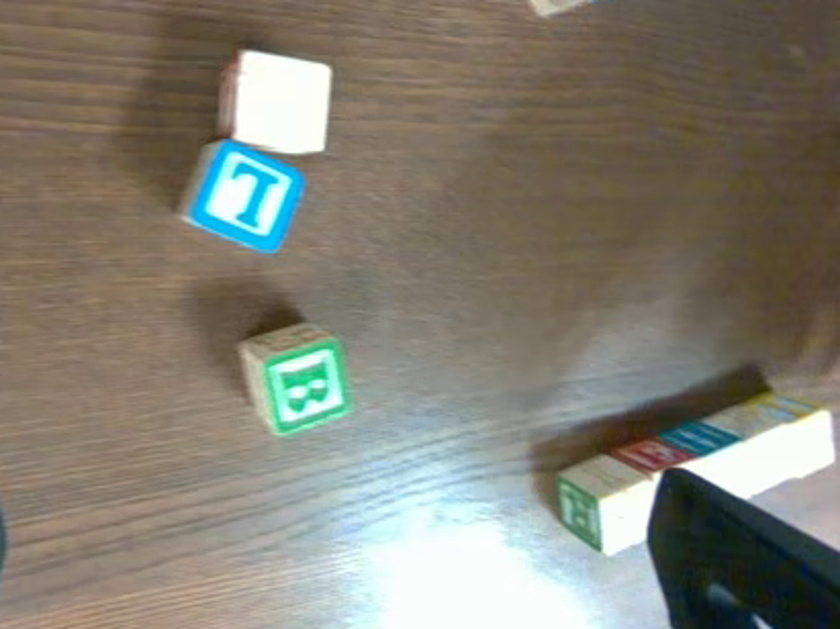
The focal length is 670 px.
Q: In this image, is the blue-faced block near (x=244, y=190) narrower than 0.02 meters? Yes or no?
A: No.
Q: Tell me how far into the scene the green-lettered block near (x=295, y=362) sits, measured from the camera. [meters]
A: About 0.238 meters.
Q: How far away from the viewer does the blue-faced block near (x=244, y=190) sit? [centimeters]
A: About 22.3 centimeters.
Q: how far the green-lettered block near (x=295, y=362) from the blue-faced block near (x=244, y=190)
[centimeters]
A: About 6.4 centimeters.
